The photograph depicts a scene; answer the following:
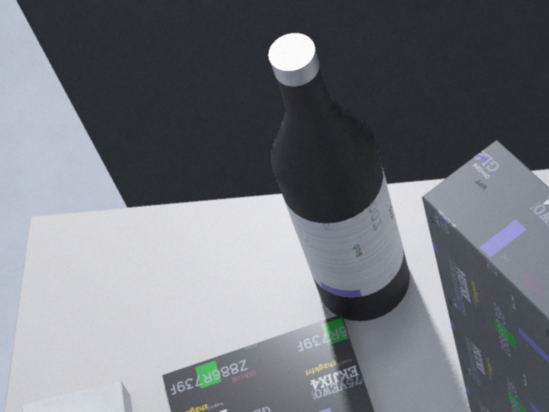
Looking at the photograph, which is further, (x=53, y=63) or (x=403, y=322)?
(x=53, y=63)

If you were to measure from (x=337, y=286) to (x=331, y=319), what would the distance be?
48 millimetres

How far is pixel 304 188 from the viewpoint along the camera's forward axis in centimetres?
104.6

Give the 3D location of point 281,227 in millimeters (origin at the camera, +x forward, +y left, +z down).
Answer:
(1263, -6, 18)

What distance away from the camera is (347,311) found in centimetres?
118.9

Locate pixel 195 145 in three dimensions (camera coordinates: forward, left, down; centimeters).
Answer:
(155.7, 8.2, -6.3)

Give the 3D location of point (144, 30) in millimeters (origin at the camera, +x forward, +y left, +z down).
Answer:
(1401, 121, -164)

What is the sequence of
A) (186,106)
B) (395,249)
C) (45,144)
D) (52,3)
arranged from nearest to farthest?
(395,249) < (52,3) < (186,106) < (45,144)

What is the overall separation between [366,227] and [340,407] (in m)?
0.152

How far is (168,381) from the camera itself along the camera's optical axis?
1.195 meters

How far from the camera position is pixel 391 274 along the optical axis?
3.813 feet

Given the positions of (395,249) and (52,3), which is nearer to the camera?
(395,249)

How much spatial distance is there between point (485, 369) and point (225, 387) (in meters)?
0.253

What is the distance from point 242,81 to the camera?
57.63 inches

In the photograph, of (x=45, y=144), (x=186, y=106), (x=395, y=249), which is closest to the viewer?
(x=395, y=249)

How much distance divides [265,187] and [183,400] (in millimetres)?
475

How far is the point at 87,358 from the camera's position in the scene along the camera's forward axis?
123.3cm

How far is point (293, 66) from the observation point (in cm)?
96.5

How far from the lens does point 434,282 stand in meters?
1.205

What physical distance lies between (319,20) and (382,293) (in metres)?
0.321

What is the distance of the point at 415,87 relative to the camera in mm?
1464

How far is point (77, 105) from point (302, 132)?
0.532m

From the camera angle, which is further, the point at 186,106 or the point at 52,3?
the point at 186,106
